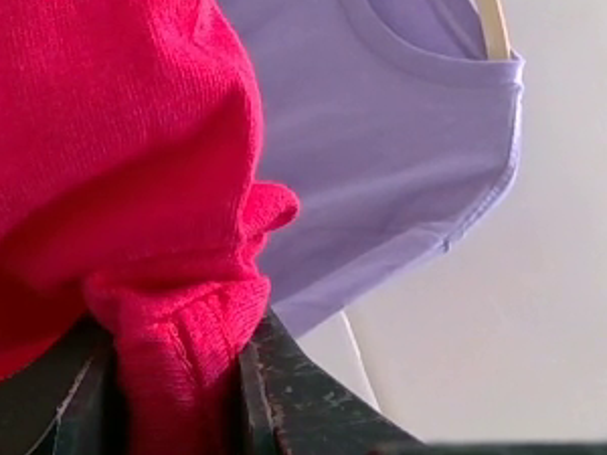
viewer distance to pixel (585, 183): 777 millimetres
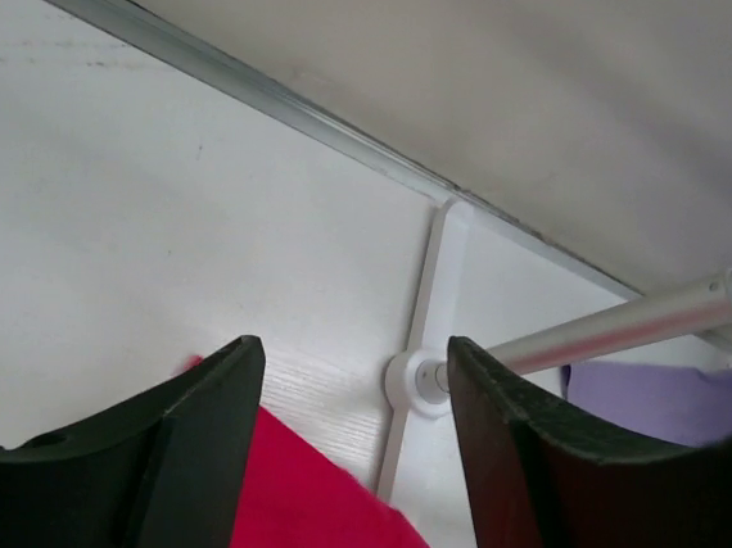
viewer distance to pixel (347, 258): 435 millimetres
